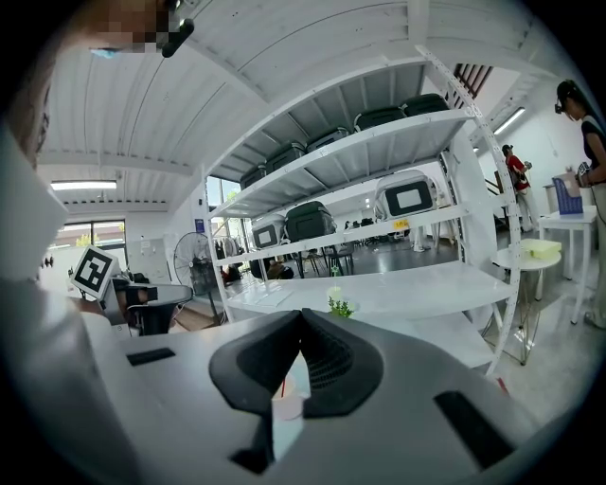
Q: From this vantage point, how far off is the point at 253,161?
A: 123.1 centimeters
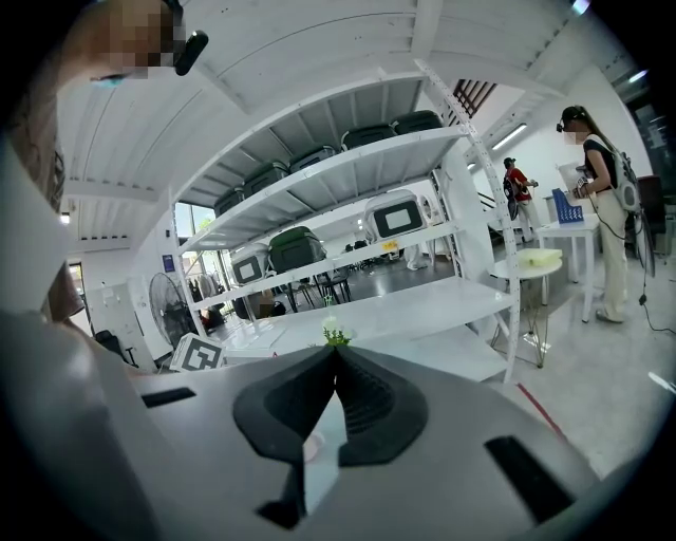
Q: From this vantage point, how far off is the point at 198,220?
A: 419.7 centimeters
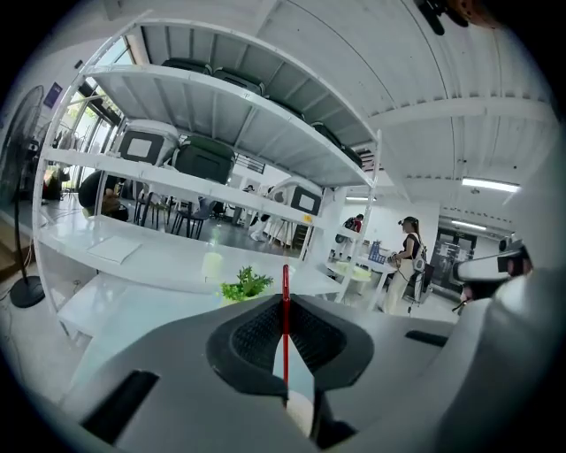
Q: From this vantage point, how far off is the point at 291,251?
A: 332.7 centimeters
